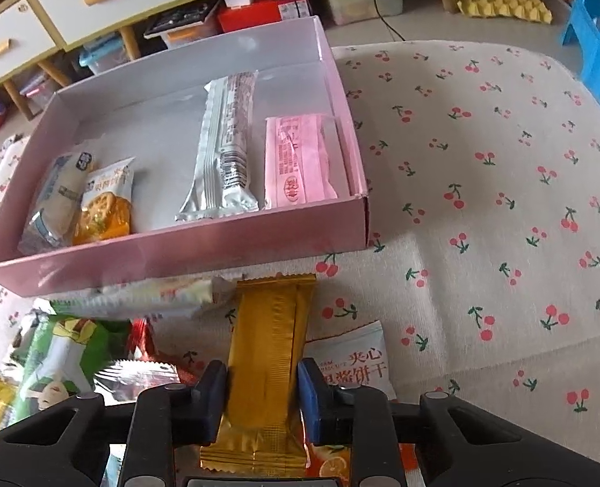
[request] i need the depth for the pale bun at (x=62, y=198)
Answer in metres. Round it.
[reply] approximately 0.26 m
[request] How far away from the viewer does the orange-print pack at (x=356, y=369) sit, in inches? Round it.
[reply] approximately 7 in
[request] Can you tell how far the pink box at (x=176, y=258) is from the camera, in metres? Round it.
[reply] approximately 0.21 m
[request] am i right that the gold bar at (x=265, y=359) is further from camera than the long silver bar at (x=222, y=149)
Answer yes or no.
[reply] no
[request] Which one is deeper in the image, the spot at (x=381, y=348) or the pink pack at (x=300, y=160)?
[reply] the pink pack at (x=300, y=160)
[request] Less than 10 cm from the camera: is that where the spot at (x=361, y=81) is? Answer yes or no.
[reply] no
